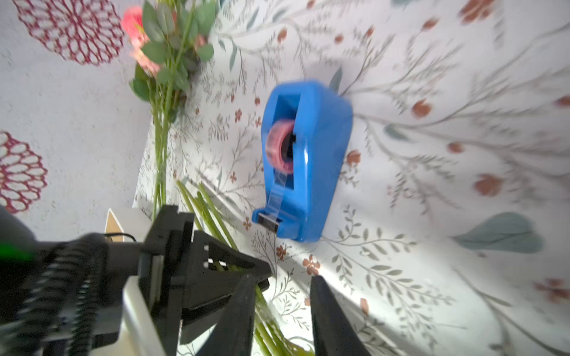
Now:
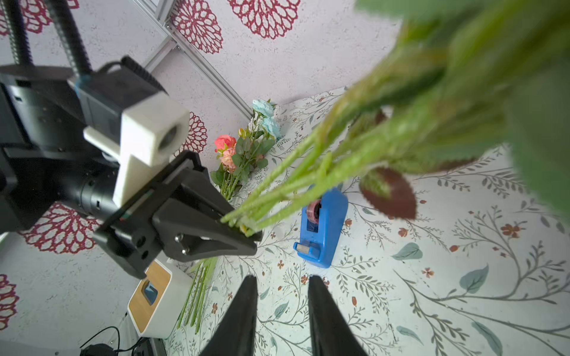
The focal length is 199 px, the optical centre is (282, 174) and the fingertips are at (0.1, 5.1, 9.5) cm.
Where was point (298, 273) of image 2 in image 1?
[271, 240]
